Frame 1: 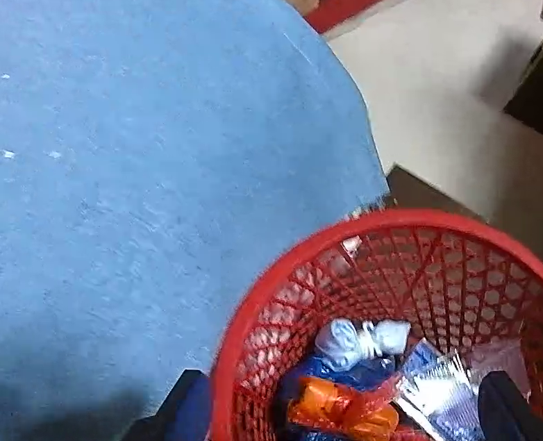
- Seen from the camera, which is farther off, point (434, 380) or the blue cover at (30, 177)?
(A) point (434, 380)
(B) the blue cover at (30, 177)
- A
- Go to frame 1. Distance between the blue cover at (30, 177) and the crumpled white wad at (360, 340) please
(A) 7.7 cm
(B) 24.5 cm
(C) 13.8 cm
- B
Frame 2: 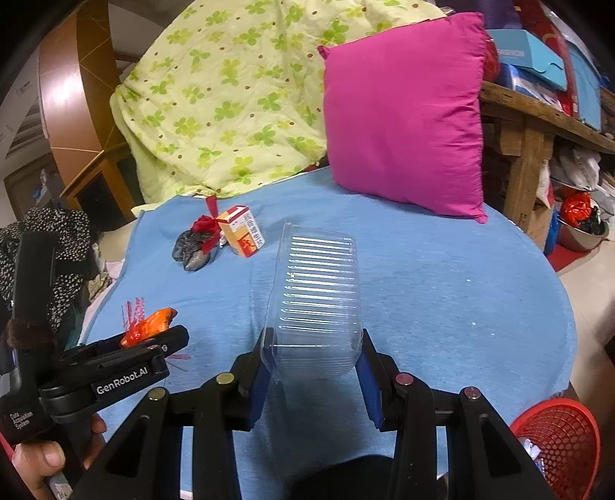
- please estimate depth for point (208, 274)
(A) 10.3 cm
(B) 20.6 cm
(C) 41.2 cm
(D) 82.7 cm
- C
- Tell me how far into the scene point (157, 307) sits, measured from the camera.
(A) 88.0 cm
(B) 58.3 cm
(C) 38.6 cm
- C
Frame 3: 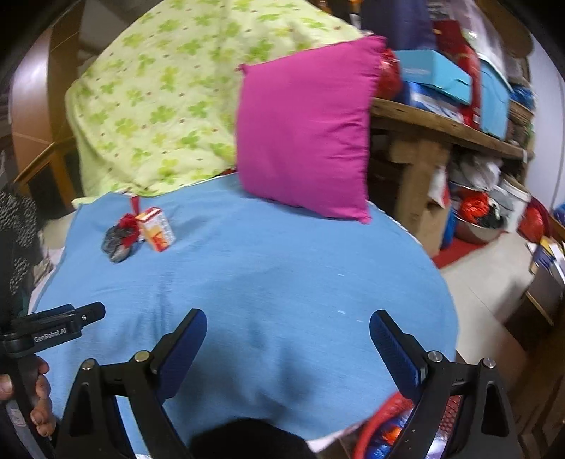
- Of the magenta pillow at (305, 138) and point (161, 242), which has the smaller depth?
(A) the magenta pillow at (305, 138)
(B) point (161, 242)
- A
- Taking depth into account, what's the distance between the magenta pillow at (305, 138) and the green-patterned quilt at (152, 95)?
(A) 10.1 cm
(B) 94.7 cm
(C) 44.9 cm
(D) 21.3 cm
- B
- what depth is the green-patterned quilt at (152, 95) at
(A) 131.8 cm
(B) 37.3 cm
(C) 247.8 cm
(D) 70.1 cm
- D
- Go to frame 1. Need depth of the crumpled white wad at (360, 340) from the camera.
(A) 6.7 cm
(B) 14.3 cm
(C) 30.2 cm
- C
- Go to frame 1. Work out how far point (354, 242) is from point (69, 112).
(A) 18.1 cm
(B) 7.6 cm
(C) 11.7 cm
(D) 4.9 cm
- A
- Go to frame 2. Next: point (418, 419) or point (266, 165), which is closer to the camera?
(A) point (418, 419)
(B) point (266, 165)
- A
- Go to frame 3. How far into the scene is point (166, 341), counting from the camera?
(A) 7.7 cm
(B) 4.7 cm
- A
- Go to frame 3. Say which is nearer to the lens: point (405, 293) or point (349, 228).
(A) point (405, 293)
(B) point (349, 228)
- A
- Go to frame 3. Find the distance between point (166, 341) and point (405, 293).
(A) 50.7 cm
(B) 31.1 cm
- B
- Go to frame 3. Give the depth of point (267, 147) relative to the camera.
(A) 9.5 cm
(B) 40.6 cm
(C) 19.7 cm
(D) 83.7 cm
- B
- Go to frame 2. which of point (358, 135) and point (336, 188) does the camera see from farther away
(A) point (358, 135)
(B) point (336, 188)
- B
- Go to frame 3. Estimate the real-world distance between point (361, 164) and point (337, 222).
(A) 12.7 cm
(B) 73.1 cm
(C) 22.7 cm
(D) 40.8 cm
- A
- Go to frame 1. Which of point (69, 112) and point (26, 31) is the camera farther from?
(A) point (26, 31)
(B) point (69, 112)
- A
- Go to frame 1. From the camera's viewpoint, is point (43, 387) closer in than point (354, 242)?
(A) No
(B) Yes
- B
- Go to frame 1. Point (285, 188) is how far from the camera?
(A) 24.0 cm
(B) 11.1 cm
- A
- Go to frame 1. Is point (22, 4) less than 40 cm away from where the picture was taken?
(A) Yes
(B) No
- A
